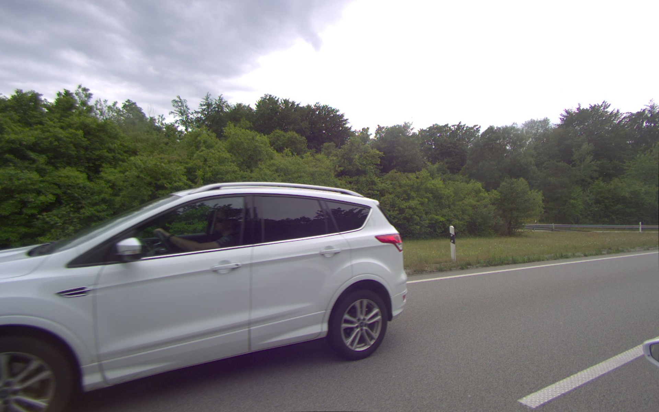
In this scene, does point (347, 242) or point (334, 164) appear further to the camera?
point (334, 164)

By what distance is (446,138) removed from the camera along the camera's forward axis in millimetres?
64852

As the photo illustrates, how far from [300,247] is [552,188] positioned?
2155 inches

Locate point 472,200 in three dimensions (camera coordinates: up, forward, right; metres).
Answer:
(0.59, 25.72, 10.69)

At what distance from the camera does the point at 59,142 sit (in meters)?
13.5

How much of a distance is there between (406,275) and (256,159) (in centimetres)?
1725

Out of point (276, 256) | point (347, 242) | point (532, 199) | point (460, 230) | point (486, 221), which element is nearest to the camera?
point (276, 256)

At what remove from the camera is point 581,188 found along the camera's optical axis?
5709 centimetres

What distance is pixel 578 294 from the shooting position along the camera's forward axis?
6149 millimetres

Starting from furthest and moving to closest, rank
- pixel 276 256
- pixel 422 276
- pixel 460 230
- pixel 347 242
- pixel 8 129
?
pixel 8 129
pixel 460 230
pixel 422 276
pixel 347 242
pixel 276 256

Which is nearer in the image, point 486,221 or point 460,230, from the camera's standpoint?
point 460,230

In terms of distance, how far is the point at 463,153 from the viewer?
64.4 metres

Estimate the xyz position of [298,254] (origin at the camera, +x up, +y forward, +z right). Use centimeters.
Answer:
(-41, 309, -31)

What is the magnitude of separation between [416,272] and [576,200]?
54.2 metres

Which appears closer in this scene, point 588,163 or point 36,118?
point 36,118

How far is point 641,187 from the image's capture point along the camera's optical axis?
46.1 metres

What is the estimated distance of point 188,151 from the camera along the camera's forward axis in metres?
17.9

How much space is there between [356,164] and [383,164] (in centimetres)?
4160

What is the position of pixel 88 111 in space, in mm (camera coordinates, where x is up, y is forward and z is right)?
(4679, 16887, -12190)

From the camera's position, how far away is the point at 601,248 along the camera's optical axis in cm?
1316

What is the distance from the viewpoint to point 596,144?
206ft

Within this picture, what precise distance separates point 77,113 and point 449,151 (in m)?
59.3

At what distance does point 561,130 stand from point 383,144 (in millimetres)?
32890
